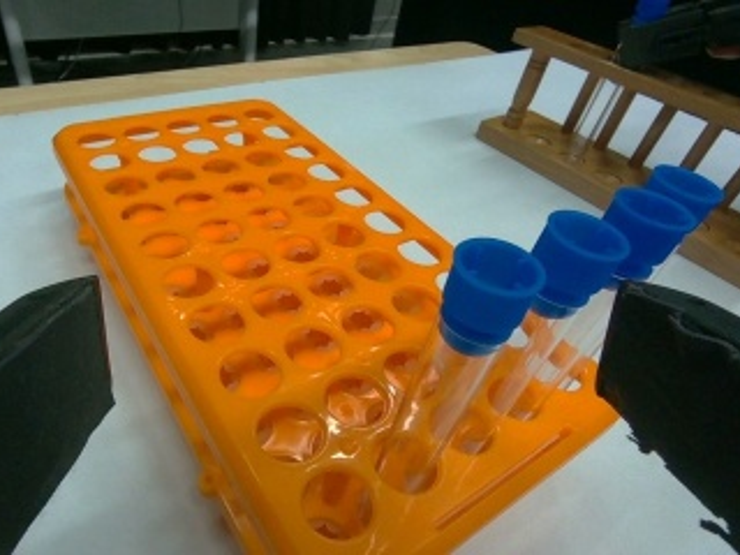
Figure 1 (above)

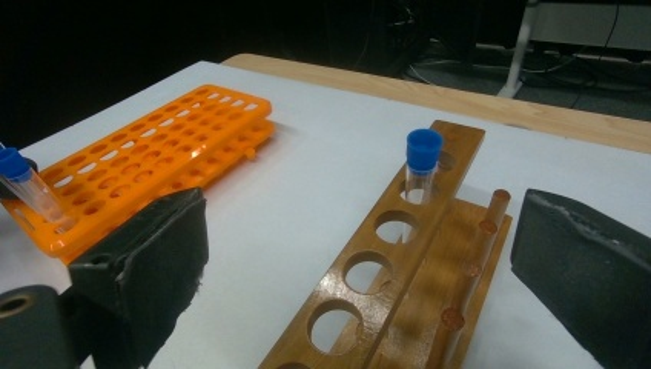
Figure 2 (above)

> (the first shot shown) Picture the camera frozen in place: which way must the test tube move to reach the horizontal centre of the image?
left
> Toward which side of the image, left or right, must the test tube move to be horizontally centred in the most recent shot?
right
